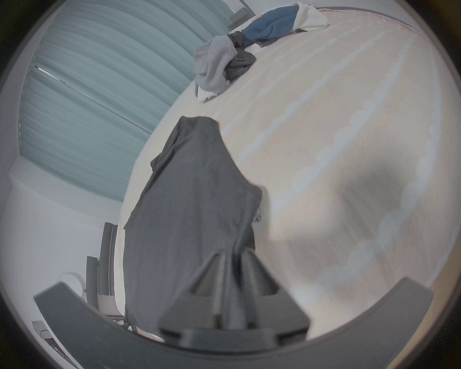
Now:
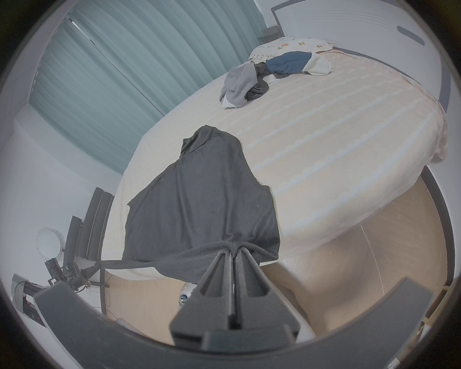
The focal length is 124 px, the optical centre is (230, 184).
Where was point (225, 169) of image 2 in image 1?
[210, 208]
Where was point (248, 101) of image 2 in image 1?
[231, 81]
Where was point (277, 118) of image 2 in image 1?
[288, 85]
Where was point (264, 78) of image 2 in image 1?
[246, 50]
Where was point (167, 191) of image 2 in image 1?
[146, 241]
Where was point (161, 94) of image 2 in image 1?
[143, 113]
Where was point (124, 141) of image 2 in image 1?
[120, 169]
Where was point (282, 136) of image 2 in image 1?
[314, 112]
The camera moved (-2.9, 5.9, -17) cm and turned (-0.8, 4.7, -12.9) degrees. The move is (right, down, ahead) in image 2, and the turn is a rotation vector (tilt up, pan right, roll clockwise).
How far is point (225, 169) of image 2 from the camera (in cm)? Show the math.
Match in image 1: (210, 208)
Lens distortion: small
Corrected for the turn = (210, 208) rotated by (0.8, -4.7, 12.9) degrees = (195, 200)
Disparity in y = 200 - 169 = 31 px
Pixels from centre = 200 - 184 = 16 px
Depth = (focal length · move down - pixels from centre · move ahead) / disparity = (124 · 5.9 - 16 · (-17)) / 31 = (731.6 - (-272)) / 31 = 1003.6 / 31 = 32.4 cm
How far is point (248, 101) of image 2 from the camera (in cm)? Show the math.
Match in image 1: (231, 81)
Lens distortion: too large to triangulate
Depth by eye ≈ 45.7 cm
